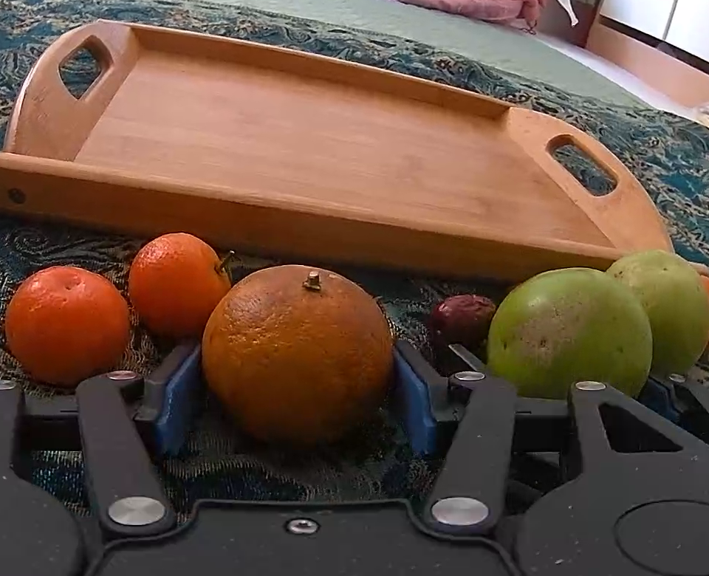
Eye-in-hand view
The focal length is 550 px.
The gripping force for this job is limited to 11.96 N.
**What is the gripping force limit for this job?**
11.96 N

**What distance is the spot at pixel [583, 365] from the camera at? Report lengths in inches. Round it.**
6

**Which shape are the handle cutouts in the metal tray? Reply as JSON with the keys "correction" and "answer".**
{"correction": "The tray is wooden, not metal.", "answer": "The cutouts are elongated with rounded corners."}

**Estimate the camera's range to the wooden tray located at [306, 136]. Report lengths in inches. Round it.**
12

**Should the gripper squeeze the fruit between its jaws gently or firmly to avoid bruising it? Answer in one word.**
Gently

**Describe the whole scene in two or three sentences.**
Several round fruits in orange and green, along with a small dark red item, sit in a row on a dark patterned cloth. Behind them is an empty tray with raised sides and a handle at each end. A black gripper with blue pads is in the foreground, with its jaws on either side of a large orange fruit.

